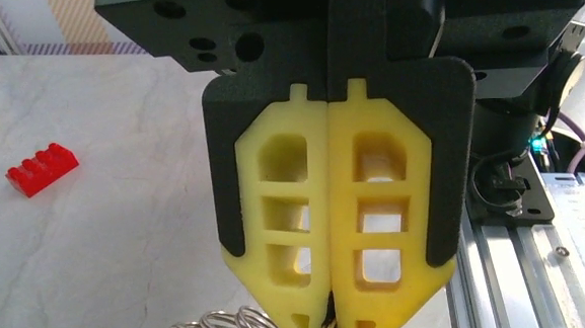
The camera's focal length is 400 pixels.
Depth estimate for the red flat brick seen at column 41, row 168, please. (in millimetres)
422 millimetres

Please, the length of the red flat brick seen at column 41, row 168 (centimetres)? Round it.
6 centimetres

